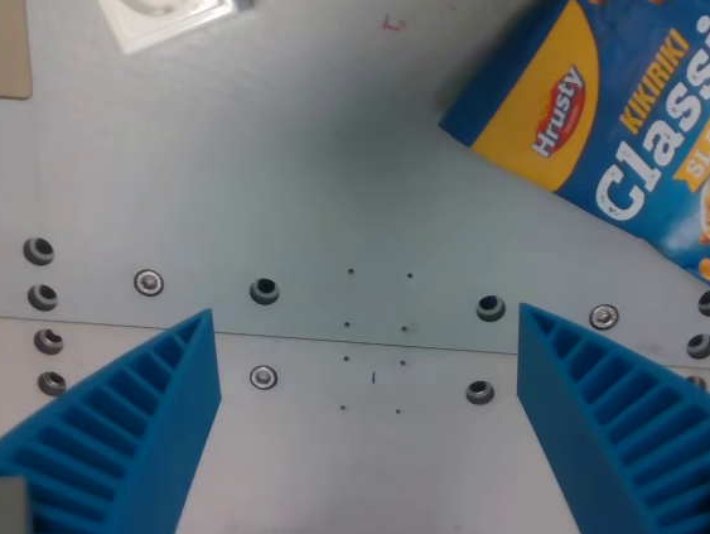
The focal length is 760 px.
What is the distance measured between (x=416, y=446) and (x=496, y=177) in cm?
18.6

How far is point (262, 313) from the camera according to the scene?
46.7cm

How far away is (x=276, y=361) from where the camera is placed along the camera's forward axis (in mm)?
479

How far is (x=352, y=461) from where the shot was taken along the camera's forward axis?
19.91 inches

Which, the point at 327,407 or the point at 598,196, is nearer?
the point at 598,196

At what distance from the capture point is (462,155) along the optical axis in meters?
0.430

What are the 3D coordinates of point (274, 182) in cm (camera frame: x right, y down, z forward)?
(-4.6, -4.9, 43.7)

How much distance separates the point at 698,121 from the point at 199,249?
28.1 cm

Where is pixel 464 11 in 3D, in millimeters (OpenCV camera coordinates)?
(57, -134, 402)

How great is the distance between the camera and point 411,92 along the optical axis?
16.44 inches

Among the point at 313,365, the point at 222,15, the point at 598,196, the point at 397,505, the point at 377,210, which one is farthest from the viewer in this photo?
the point at 397,505

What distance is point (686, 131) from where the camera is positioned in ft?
1.285

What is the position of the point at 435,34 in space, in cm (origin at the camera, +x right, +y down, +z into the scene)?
(4.3, -12.3, 40.6)

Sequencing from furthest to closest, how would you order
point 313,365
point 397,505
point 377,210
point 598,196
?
point 397,505, point 313,365, point 377,210, point 598,196

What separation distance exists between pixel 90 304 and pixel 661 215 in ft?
1.096

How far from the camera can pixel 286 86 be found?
0.418 metres

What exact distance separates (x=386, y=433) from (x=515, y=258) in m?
0.144

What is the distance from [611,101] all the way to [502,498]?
275 millimetres

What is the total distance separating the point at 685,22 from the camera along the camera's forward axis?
0.370m

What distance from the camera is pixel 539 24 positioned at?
376mm

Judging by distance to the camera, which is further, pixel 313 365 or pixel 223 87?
pixel 313 365

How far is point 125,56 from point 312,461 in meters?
0.276
